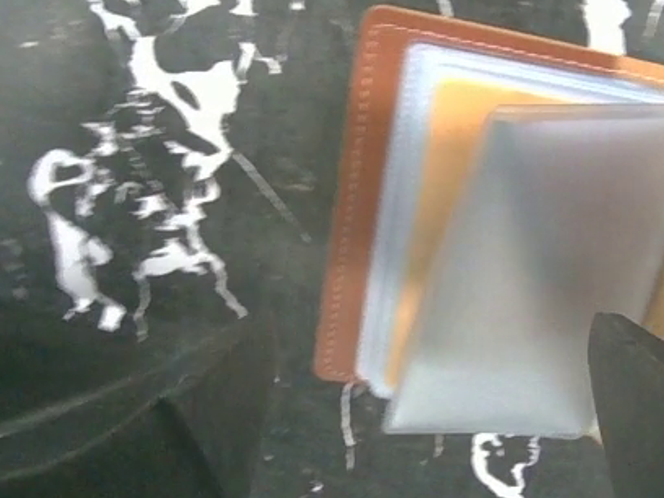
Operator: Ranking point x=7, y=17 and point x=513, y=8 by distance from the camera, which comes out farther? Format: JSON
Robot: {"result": "point x=7, y=17"}
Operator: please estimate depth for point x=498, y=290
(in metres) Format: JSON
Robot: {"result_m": 0.170}
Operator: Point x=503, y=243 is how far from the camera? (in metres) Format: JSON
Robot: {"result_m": 0.164}
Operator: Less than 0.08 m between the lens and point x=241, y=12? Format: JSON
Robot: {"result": false}
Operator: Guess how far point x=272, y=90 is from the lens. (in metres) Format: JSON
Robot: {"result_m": 0.180}
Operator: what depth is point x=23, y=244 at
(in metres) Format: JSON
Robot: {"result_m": 0.225}
